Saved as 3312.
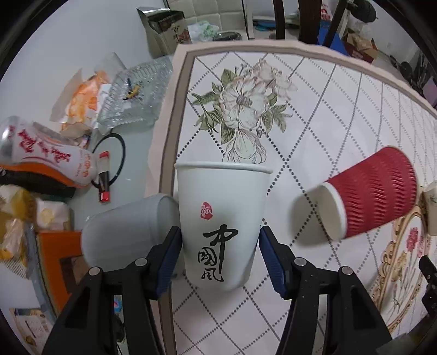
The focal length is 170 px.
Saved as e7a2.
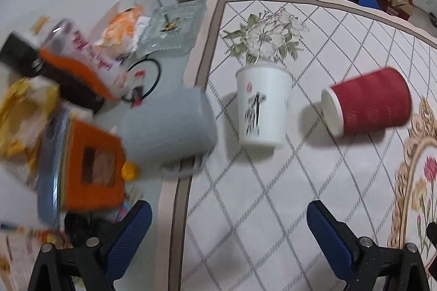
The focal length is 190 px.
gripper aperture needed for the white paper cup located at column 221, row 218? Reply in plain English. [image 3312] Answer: In reality, the white paper cup located at column 221, row 218 is 50 mm wide.
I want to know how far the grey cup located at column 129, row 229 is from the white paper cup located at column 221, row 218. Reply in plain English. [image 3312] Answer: The actual distance between the grey cup located at column 129, row 229 and the white paper cup located at column 221, row 218 is close to 84 mm.
